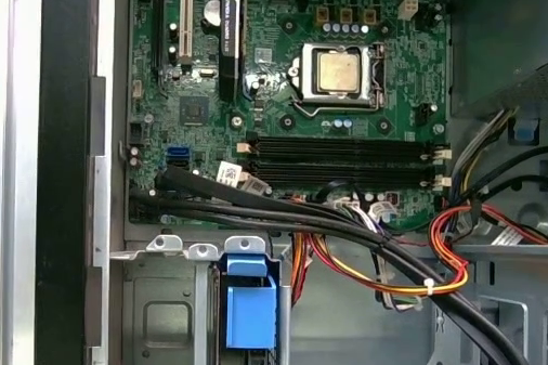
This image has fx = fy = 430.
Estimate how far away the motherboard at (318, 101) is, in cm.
33.2
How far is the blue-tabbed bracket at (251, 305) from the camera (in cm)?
18.5
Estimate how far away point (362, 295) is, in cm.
34.5
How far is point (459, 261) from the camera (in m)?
0.275
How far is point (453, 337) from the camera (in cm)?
28.7
